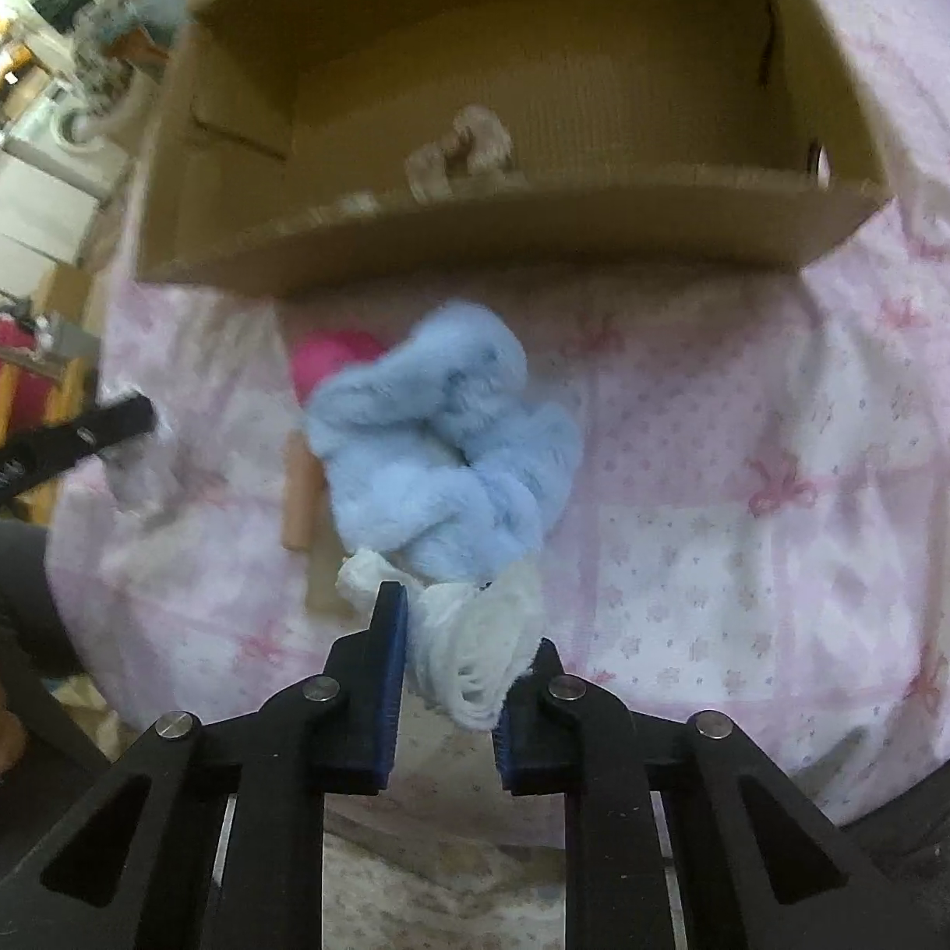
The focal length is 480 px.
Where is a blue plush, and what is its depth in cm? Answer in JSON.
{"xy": [450, 473], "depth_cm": 13.2}
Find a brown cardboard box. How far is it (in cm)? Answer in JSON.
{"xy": [627, 121], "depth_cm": 16.2}
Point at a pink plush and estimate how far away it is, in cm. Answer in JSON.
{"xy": [324, 353], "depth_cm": 18.2}
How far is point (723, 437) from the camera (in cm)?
14.1
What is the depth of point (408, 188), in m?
0.213
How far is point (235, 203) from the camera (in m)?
0.220
